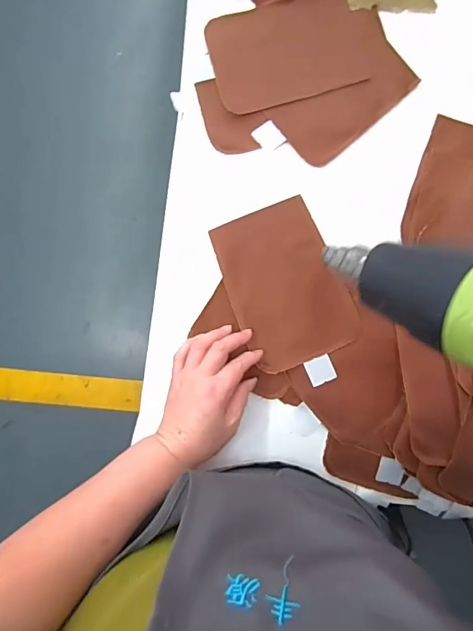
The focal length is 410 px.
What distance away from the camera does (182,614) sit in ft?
0.63

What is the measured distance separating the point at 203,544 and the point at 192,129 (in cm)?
44.7

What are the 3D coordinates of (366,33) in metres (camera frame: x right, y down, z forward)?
(0.167, -0.363, 0.500)

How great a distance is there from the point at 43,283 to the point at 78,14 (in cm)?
116.0

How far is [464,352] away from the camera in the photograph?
22.3 centimetres

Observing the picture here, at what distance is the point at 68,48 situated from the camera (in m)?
1.72

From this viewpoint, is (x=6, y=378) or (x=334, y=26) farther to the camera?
(x=6, y=378)

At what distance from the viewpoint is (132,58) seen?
5.950 ft

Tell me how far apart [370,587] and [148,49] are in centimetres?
213.3

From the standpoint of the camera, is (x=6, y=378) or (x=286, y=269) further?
(x=6, y=378)

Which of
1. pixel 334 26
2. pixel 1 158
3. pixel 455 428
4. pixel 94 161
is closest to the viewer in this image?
pixel 455 428

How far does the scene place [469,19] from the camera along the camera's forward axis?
0.51 meters

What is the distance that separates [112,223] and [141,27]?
884 millimetres

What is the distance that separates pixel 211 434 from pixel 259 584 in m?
0.20

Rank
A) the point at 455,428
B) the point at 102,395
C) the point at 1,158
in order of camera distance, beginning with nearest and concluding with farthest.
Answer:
the point at 455,428 < the point at 102,395 < the point at 1,158

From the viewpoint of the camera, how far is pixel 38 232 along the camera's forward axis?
187.9 cm

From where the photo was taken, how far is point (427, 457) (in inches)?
18.12

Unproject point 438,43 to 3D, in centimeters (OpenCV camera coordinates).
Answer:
(26.7, -35.9, 51.0)

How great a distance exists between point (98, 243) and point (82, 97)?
2.154ft

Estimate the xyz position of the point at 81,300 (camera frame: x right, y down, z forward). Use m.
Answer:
(-0.743, -0.075, 1.994)

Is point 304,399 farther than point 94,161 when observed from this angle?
No

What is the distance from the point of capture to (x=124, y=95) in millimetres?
1866

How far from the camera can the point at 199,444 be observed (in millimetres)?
411
